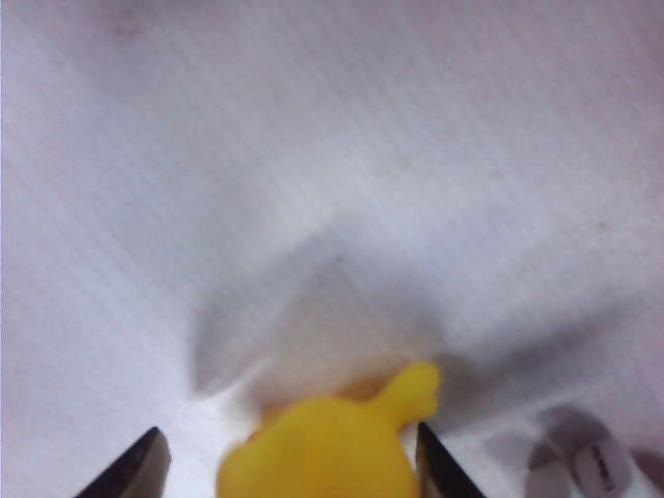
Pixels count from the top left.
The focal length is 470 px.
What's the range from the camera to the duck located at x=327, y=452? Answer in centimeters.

about 8.4 centimeters

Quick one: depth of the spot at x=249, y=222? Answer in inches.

about 3.6 inches

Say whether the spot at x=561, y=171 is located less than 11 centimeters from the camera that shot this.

yep

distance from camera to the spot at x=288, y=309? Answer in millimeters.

about 96 millimeters

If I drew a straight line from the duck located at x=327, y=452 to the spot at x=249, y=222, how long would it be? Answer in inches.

about 1.8 inches

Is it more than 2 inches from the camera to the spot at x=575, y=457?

yep

